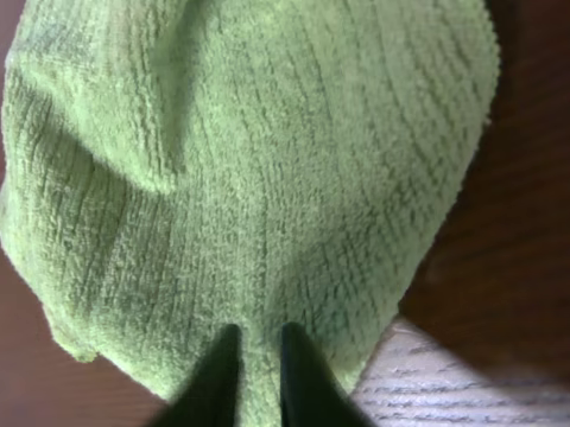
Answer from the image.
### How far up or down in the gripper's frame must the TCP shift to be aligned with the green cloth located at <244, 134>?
You'd move 4.2 centimetres up.

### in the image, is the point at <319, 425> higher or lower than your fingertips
The point at <319, 425> is lower in the image.

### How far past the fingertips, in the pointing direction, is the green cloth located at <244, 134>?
5.2 centimetres ahead.

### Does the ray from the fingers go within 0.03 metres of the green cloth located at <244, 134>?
no

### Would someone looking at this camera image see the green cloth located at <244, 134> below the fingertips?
No.

